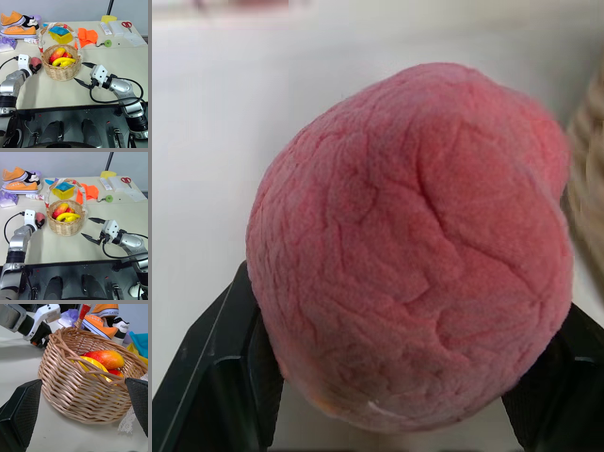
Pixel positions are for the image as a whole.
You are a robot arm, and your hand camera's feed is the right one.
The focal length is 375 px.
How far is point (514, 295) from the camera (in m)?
0.056
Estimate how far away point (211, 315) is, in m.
0.069
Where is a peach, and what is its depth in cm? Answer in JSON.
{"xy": [415, 245], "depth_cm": 5.4}
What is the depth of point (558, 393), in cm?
6.4
